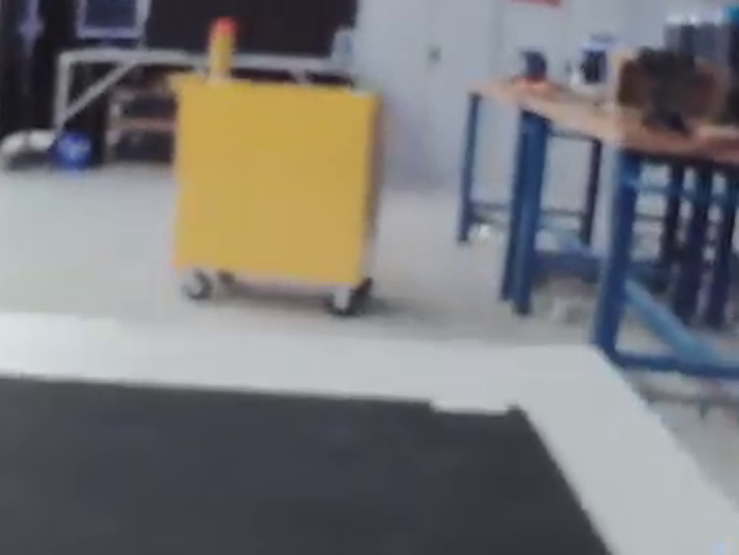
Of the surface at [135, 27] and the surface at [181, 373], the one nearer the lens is the surface at [181, 373].
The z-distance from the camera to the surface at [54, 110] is seven hundred nine centimetres.
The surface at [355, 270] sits four hundred twenty centimetres from the camera.
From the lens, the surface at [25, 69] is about seven hundred one centimetres away.
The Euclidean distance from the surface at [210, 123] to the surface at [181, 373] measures three hundred twenty-eight centimetres.
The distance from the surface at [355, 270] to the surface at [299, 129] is fifty-six centimetres.
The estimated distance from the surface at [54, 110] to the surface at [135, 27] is seventy-five centimetres.
